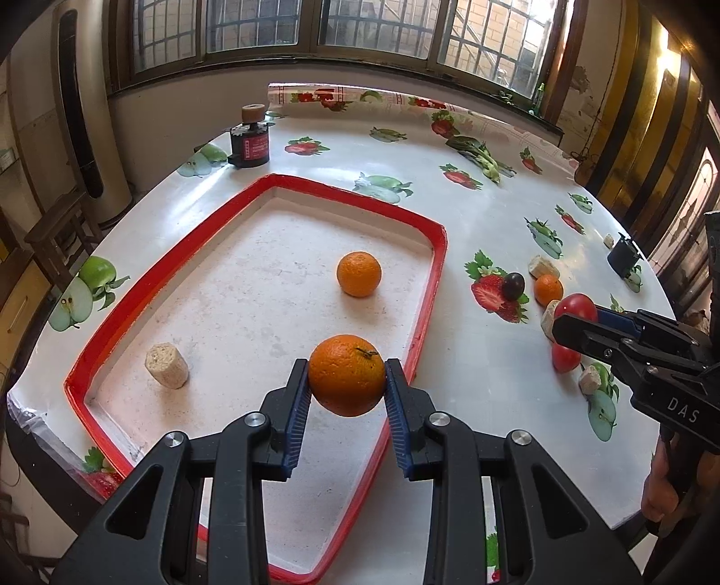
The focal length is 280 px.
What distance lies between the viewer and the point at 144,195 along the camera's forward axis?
1.561m

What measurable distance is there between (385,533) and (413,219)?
0.870 feet

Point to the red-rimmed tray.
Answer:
(439,252)

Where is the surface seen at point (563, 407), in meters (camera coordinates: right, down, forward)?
(0.194, 0.100, 0.175)

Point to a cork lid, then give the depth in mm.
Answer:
[254,114], 307 mm

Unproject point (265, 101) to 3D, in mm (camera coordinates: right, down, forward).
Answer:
(-416, -1003, 1140)

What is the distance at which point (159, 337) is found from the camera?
0.583ft

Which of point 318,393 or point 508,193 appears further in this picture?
point 508,193

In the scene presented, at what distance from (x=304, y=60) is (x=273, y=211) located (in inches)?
48.81

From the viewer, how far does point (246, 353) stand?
0.179m

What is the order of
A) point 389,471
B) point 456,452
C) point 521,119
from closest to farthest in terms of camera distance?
point 456,452 < point 389,471 < point 521,119

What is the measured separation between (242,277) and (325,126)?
44.0 centimetres

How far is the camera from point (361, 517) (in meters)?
0.123

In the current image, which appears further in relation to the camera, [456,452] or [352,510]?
[352,510]

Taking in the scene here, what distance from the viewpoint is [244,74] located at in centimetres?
101.7

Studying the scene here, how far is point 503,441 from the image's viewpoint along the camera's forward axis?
6.9 centimetres

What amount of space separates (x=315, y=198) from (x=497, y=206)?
28.1 cm

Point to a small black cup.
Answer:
[622,257]

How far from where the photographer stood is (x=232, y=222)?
0.847 ft

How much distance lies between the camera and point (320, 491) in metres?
0.127
